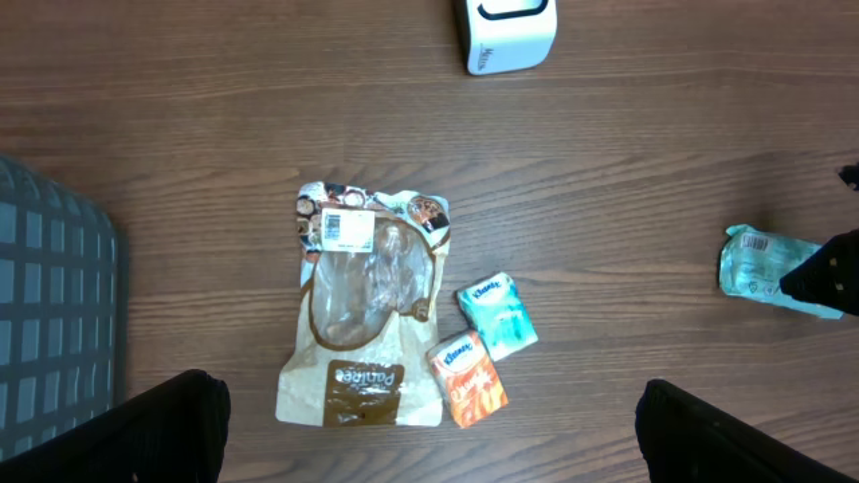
(1) Before I do anything, I need to know how wide the teal tissue pack at (490, 302) is.
Solution: 51 millimetres
(2) Please, the length of the teal tissue pack at (490, 302)?
Solution: 72 millimetres
(3) Quick check: width of the white barcode sticker at (346, 223)?
Solution: 49 millimetres
(4) What distance is there between the grey basket at (63, 275) and the teal tissue pack at (490, 302)?
Solution: 338 millimetres
(5) what depth is the teal tissue pack at (490, 302) at
Solution: 412 millimetres
(6) What depth would a depth sensor at the camera report for the white barcode sticker at (346, 223)?
Solution: 410 millimetres
